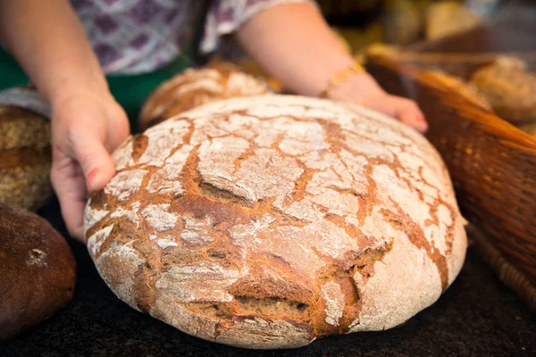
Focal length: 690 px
depth reading for the round loaf of bread at pixel x=277, y=223 (centimetres):
58.5
est. length of the gold bracelet at pixel x=340, y=78 (centimetres):
6.3
real length of the round loaf of bread at pixel x=277, y=223 (centimetres):
33.0
the gold bracelet at pixel x=340, y=78 depth (from camera) (centimetres):
83.3
